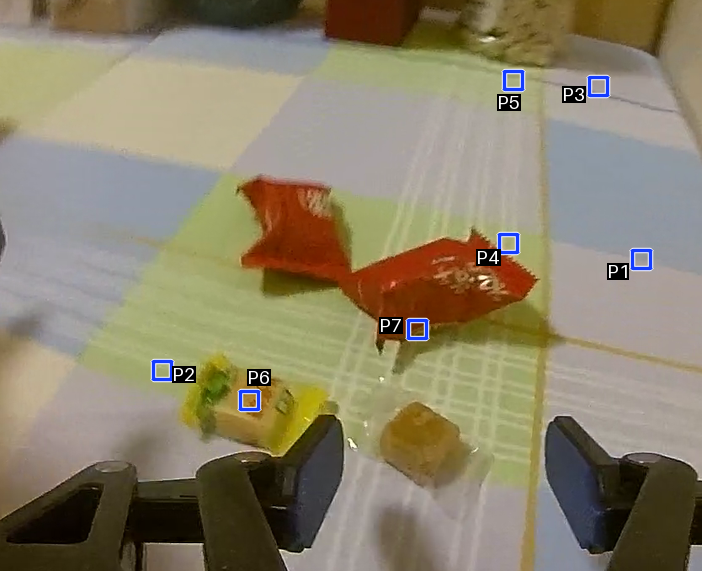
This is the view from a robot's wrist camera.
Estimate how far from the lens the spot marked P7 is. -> About 23.6 centimetres
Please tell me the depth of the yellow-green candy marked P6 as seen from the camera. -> About 20.3 centimetres
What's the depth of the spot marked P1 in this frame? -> About 28.9 centimetres
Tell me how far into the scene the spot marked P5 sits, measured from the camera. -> About 45.9 centimetres
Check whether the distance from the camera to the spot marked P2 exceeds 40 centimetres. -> No
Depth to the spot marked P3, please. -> About 46.5 centimetres
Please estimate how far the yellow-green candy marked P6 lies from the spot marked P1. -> About 20.4 centimetres
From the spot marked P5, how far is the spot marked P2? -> About 35.8 centimetres
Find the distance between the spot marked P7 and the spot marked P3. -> About 33.8 centimetres
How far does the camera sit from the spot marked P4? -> About 29.4 centimetres
